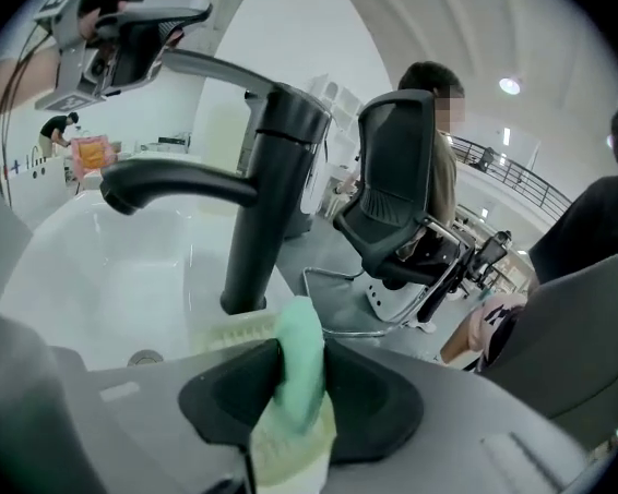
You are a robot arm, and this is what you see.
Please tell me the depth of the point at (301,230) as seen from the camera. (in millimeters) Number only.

1456

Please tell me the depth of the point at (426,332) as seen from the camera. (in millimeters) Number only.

918

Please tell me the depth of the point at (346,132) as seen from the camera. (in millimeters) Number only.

2241

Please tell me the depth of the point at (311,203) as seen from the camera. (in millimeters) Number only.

1393

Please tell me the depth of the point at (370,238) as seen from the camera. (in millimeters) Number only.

611

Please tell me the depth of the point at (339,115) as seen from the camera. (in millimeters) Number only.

2017

